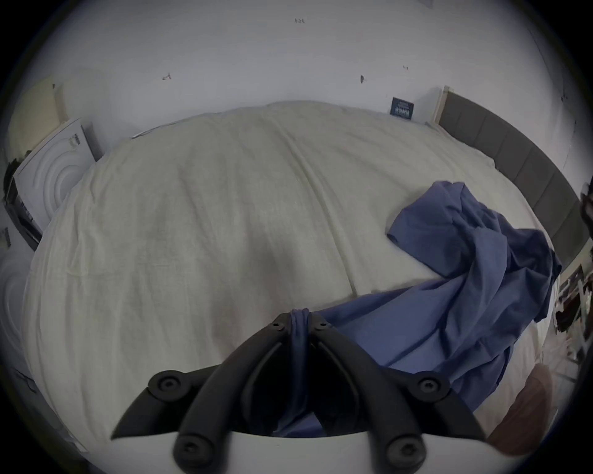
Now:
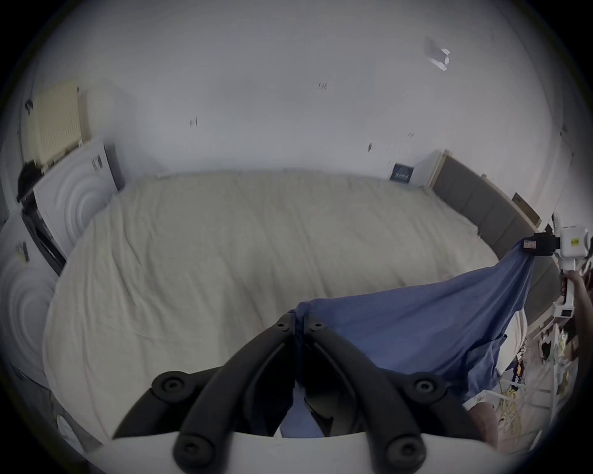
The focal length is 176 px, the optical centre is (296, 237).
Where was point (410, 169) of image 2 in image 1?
[411, 105]
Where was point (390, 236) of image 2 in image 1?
[402, 146]
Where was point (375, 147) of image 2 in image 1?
[368, 79]
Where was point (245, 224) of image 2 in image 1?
[214, 139]
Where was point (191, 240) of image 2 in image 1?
[150, 166]
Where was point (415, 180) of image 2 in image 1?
[417, 117]
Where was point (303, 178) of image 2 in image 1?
[289, 107]
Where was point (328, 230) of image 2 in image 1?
[321, 134]
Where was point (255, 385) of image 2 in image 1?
on the gripper
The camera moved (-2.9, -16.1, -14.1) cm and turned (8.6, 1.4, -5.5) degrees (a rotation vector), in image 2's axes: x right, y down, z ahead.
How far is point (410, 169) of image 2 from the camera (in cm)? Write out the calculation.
Same point in image 1: (411, 105)
Lens distortion: too large to triangulate
Depth by eye: about 100.3 cm
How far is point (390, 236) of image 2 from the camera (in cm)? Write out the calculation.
Same point in image 1: (402, 146)
Lens distortion: too large to triangulate
Depth by eye: about 56.9 cm
